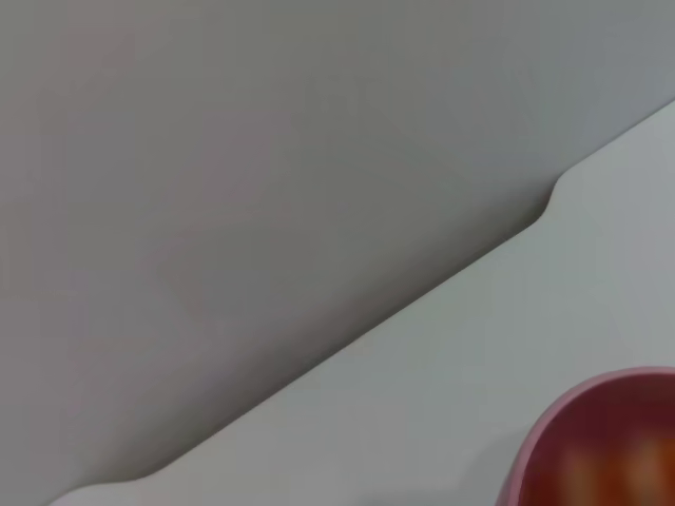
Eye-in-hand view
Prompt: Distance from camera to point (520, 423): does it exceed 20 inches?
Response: No.

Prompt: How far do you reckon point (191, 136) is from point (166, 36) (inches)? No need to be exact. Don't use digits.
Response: Two inches.

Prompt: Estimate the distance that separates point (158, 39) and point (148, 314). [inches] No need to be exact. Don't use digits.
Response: Six inches.

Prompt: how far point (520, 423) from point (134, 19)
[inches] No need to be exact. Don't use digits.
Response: Eleven inches.

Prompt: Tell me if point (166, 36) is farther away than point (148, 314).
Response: No.

